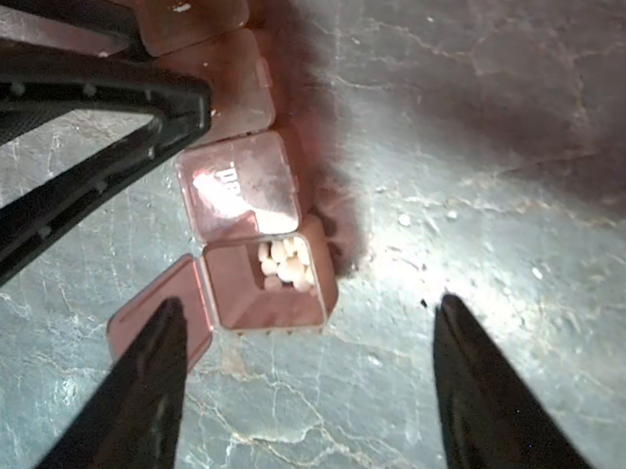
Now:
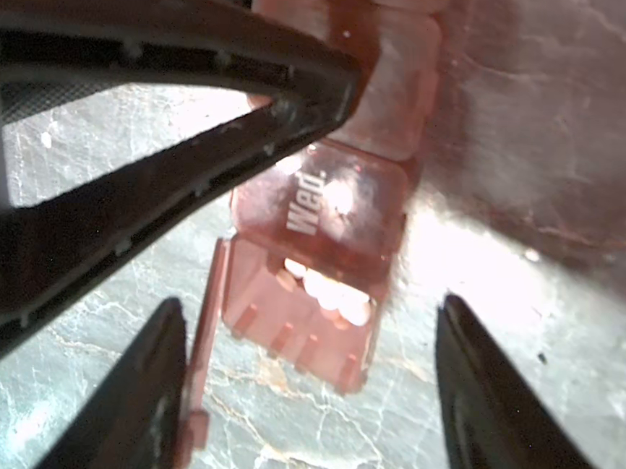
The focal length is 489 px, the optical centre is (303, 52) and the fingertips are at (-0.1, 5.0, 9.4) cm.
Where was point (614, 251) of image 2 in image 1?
[456, 208]
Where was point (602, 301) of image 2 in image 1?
[455, 248]
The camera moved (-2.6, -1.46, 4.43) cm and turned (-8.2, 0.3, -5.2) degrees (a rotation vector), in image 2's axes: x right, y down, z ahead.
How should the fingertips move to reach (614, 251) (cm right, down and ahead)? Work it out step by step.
In image 1: (456, 208)
Lens distortion: small
With the camera's turn undone = (456, 208) rotated by (8.2, -0.3, 5.2) degrees = (437, 146)
Shift in x = 437 - 614 = -177 px
Pixels from centre = 437 - 303 = 134 px
Depth = (focal length · move right - pixels from centre · move ahead) / shift = (489 · (-2.6) - 134 · 4.43) / (-177) = (-1271.4 - 593.62) / (-177) = -1865.02 / (-177) = 10.5 cm
Right of the camera ≈ 6.7 cm
Down from the camera ≈ 4.0 cm
From the fingertips = (right, down, depth) - fingertips = (6.7, 4.0, 10.5) - (-0.1, 5.0, 9.4) = (6.8, -1.0, 1.1) cm
Between the fingers? no
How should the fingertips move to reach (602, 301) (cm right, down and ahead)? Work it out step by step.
In image 1: (455, 248)
Lens distortion: small
With the camera's turn undone = (455, 248) rotated by (8.2, -0.3, 5.2) degrees = (431, 183)
Shift in x = 431 - 602 = -171 px
Pixels from centre = 431 - 303 = 128 px
Depth = (focal length · move right - pixels from centre · move ahead) / shift = (489 · (-2.6) - 128 · 4.43) / (-171) = (-1271.4 - 567.04) / (-171) = -1838.44 / (-171) = 10.8 cm
Right of the camera ≈ 6.6 cm
Down from the camera ≈ 5.2 cm
From the fingertips = (right, down, depth) - fingertips = (6.6, 5.2, 10.8) - (-0.1, 5.0, 9.4) = (6.7, 0.2, 1.4) cm
Between the fingers? no
